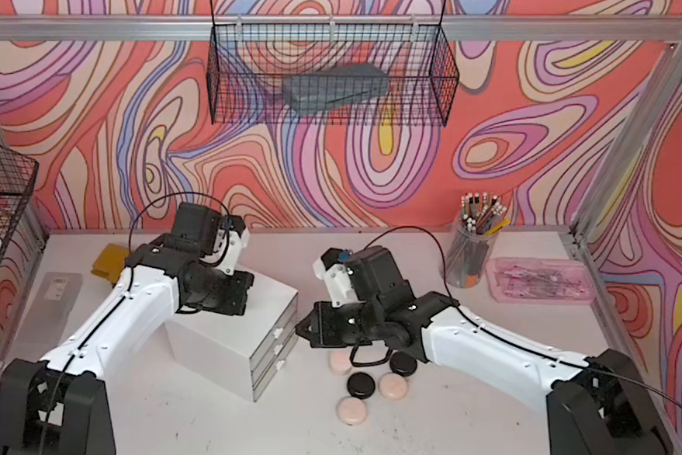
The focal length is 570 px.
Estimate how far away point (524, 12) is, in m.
0.917
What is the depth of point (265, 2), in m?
0.908
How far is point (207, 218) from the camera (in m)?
0.749
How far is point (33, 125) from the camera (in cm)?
106.2
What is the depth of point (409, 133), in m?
1.099
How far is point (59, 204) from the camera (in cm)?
120.5
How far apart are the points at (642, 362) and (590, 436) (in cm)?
71.0
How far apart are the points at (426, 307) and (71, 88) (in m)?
0.738
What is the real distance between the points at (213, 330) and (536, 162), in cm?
74.1
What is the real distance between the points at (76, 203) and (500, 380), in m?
0.949
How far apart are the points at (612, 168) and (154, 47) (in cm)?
90.3
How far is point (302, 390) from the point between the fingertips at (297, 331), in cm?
12.9
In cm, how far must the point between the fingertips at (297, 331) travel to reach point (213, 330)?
13.3
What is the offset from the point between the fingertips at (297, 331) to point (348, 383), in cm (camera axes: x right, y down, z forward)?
9.0, 9.7, 7.2
